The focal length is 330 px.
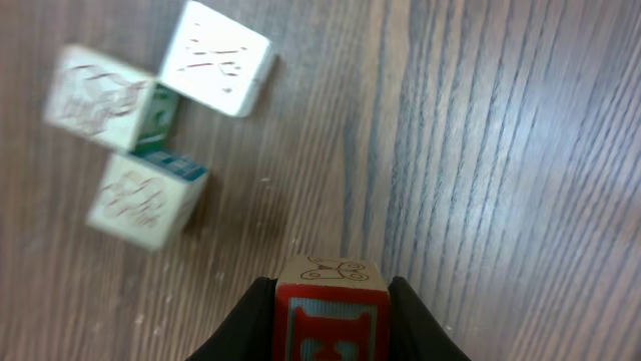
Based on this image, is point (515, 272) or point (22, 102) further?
point (515, 272)

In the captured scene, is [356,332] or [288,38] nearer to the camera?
[356,332]

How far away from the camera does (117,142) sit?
117 millimetres

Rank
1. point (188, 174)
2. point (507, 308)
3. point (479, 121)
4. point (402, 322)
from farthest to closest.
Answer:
point (507, 308) > point (479, 121) > point (188, 174) > point (402, 322)

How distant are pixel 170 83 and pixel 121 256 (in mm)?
95

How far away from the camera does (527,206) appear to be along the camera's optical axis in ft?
0.533

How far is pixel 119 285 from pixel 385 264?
13.4 cm

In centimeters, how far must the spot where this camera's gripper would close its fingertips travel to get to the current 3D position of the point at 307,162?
7.2

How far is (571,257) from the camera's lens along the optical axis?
0.170 meters

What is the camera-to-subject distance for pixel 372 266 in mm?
99

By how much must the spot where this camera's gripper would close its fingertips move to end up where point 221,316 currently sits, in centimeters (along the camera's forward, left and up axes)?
(7.2, 5.1, -3.6)

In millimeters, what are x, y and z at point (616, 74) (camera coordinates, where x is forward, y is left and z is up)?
(150, -138, 50)

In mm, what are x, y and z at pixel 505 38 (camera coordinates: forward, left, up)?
(145, -83, 64)

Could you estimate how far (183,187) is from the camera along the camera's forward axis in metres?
0.122

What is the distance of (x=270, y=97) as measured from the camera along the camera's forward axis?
14.6 cm

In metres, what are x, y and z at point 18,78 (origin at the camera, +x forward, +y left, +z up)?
(0.139, 0.131, 0.044)

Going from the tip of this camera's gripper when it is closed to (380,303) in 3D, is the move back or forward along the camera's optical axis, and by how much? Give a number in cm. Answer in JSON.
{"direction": "back", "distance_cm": 1.7}

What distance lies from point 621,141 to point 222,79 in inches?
7.37

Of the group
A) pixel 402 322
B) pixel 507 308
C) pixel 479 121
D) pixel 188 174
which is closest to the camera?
pixel 402 322

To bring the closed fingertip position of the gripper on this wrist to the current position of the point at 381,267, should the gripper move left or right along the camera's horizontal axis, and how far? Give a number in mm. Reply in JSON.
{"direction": "right", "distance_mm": 31}

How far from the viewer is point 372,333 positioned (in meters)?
0.079

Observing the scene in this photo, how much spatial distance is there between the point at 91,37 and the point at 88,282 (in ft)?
0.378

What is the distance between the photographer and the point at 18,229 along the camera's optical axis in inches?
6.01

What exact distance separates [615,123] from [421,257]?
4.46 inches

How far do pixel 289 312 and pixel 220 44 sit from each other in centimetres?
9.0

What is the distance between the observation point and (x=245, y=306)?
0.244ft
